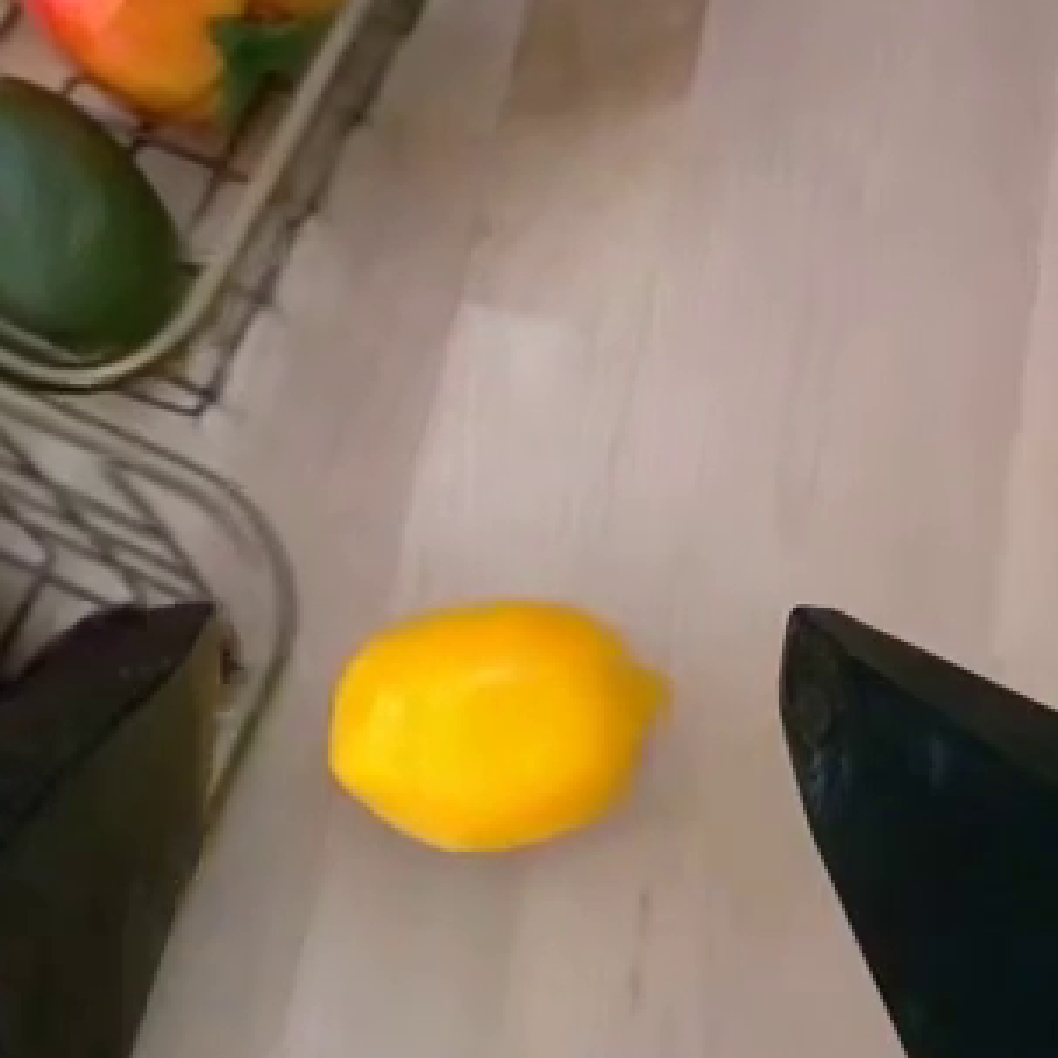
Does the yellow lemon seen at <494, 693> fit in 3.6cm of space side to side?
no

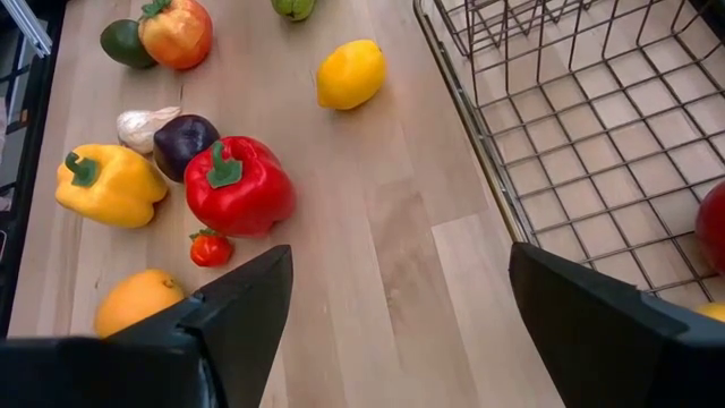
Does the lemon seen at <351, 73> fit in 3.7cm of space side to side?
no

